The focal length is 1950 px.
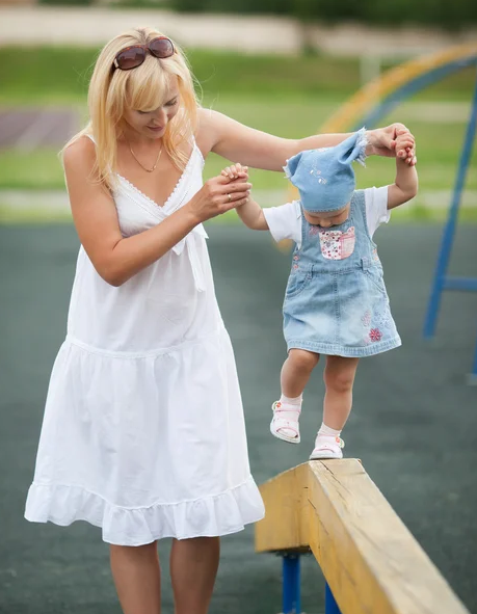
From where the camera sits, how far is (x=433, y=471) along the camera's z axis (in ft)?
31.9

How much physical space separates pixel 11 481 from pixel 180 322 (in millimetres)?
4375

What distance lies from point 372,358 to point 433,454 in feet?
13.0

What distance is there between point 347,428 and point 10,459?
1.99m

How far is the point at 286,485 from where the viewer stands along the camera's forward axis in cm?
589

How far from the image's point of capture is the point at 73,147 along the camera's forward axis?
5.04m

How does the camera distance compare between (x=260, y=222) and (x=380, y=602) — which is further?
(x=260, y=222)

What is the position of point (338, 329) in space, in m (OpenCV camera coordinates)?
(0.27, 0.06, 5.23)

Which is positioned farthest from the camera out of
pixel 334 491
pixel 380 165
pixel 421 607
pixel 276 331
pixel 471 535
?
pixel 380 165

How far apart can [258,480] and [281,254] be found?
14.0m

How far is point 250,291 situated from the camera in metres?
18.9

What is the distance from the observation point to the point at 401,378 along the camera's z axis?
13132mm

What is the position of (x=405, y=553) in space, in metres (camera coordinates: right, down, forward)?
(0.34, 0.50, 3.93)

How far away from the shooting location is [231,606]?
7063mm

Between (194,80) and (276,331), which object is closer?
(194,80)

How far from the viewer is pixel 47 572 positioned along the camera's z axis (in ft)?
24.8

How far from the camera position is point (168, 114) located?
4935mm

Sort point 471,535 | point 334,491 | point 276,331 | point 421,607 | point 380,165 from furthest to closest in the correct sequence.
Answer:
point 380,165 → point 276,331 → point 471,535 → point 334,491 → point 421,607

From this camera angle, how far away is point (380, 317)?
5325 mm

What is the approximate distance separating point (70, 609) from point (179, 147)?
235cm

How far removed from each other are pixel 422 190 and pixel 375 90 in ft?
58.4

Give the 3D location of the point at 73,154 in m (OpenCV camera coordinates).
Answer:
(-0.42, -0.39, 5.01)
